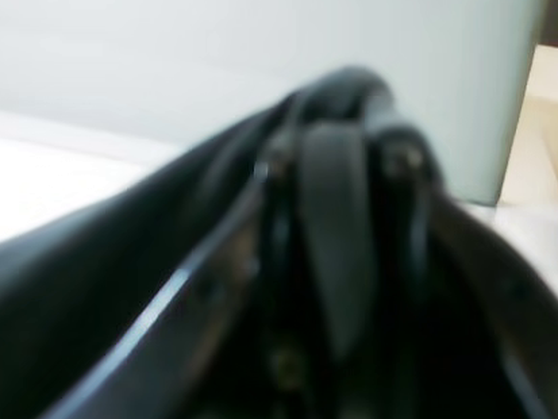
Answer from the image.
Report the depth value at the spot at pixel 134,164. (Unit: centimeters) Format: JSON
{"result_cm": 77.8}

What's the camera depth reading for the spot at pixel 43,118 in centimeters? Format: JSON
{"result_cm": 84.8}

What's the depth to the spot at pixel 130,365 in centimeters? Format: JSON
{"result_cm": 7.7}

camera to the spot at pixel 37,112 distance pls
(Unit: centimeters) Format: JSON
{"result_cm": 84.7}

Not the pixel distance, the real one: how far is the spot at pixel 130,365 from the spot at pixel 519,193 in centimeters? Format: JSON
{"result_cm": 77.3}

